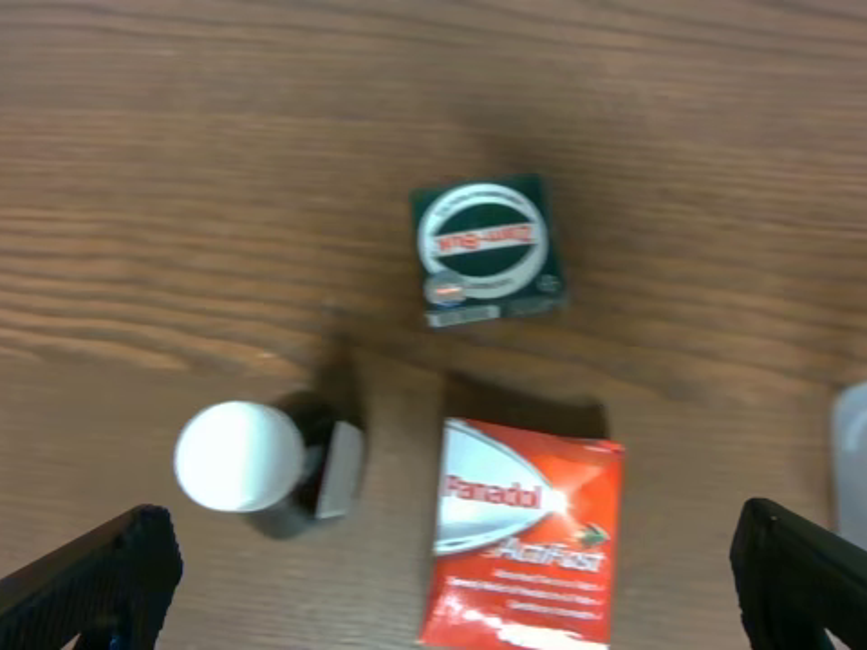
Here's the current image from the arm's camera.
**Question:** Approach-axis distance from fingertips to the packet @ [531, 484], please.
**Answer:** Approximately 0.106 metres.

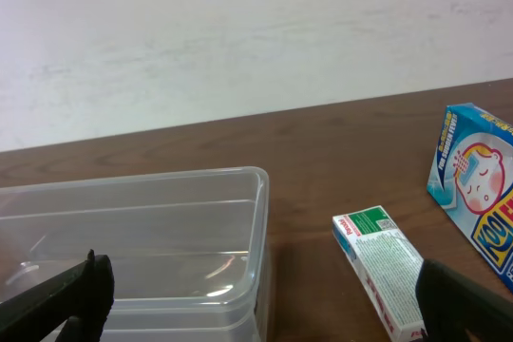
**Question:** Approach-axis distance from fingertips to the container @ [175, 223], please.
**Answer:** Approximately 0.180 metres.

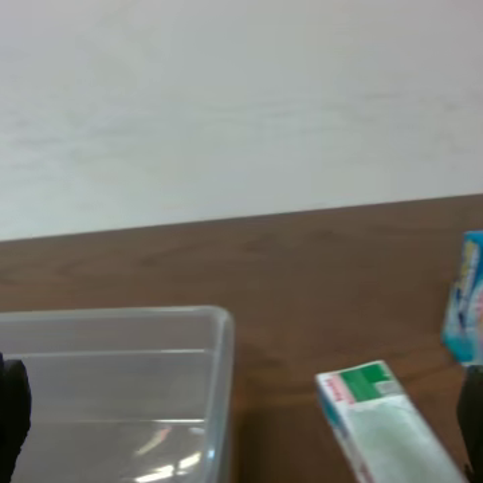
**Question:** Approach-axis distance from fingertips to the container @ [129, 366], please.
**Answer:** Approximately 0.166 metres.

